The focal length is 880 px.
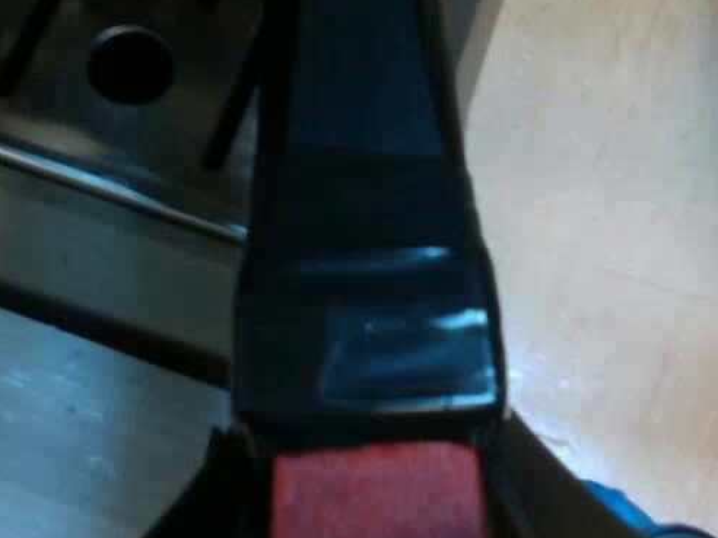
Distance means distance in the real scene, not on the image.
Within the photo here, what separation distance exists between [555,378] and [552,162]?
0.209 feet

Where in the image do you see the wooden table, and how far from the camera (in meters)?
(645, 191), 0.259 meters

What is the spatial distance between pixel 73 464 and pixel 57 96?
0.252 feet

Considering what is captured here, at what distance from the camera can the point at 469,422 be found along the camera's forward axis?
3.41 inches

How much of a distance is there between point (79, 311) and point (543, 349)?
0.12 m

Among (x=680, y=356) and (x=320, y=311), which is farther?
(x=680, y=356)

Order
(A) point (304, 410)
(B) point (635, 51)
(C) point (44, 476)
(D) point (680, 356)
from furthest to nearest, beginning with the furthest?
(B) point (635, 51) → (D) point (680, 356) → (C) point (44, 476) → (A) point (304, 410)

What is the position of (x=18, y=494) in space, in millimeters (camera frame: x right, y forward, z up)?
(-64, 167, -43)

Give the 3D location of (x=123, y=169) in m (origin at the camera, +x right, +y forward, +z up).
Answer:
(-0.049, 0.184, 0.021)

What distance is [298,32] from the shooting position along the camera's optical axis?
100mm

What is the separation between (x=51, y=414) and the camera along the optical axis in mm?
172

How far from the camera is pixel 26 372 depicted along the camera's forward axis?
0.17 metres

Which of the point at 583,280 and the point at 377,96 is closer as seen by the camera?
the point at 377,96

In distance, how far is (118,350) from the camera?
180 mm

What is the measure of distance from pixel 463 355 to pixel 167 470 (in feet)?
0.34

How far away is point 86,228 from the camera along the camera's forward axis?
18.2cm

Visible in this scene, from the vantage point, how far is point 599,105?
266 millimetres

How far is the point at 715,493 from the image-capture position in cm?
23.2
